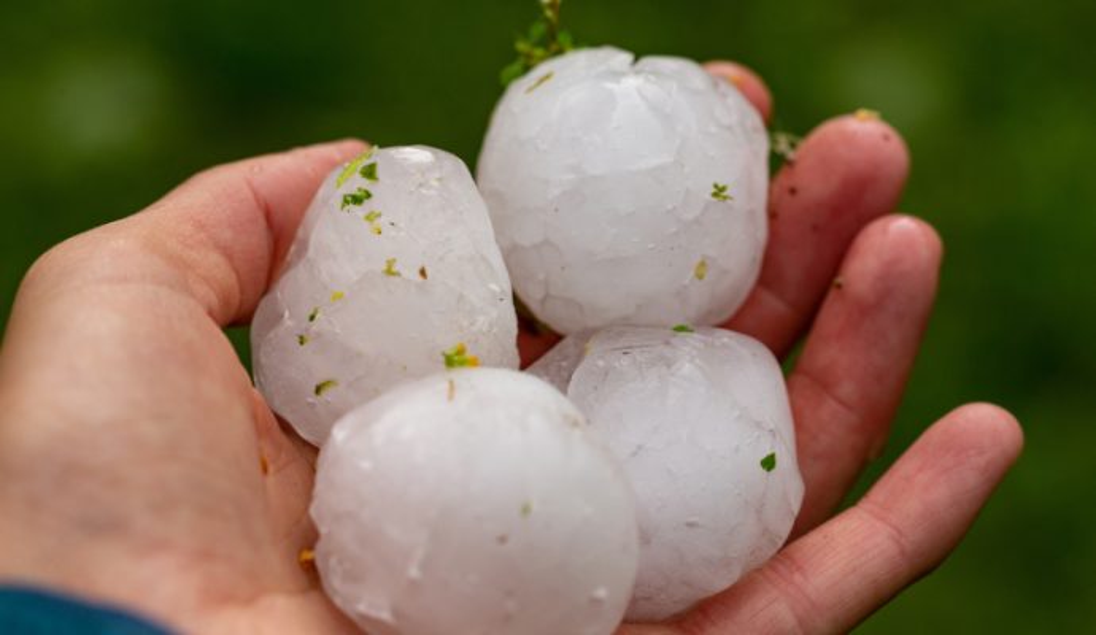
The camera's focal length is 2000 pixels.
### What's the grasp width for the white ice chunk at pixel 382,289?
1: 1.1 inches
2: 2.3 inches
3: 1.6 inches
3: 1.6 inches

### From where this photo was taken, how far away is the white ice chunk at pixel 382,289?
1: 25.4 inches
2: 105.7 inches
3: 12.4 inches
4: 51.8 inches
3: 12.4 inches

